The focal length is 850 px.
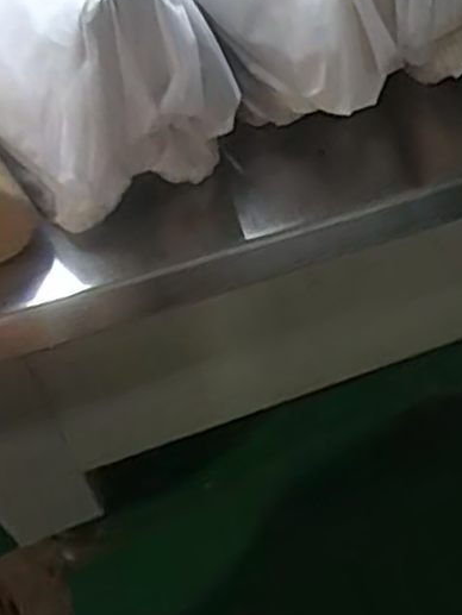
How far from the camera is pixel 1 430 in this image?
83.5cm

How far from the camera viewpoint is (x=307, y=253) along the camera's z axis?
479 millimetres

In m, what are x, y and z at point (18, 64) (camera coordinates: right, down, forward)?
(-0.095, -0.109, 0.383)

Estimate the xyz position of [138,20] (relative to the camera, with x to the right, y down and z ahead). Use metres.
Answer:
(-0.038, -0.117, 0.342)

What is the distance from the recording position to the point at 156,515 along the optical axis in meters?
1.119

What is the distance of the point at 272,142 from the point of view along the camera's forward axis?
1.594 ft

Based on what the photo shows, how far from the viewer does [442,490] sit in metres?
1.108

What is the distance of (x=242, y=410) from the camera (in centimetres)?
93.2

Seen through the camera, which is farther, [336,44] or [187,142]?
[187,142]

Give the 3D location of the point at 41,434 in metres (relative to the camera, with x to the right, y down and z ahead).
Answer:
(-0.178, 0.118, 0.861)

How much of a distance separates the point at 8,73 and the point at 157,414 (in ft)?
1.779

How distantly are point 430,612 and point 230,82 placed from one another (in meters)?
0.856

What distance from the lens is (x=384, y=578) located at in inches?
42.92

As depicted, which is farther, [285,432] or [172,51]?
[285,432]

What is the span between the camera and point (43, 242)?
1.481 feet

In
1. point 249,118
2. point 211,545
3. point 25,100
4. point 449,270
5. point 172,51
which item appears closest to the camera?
point 172,51

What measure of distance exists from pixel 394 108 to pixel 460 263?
383 mm

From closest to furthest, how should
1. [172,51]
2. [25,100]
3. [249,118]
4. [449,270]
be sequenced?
[172,51] < [25,100] < [249,118] < [449,270]

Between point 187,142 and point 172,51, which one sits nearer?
point 172,51

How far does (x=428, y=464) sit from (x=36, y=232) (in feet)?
2.616

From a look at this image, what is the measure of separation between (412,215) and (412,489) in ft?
2.325

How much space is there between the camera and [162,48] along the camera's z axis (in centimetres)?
34.9

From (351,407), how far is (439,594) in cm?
24.7
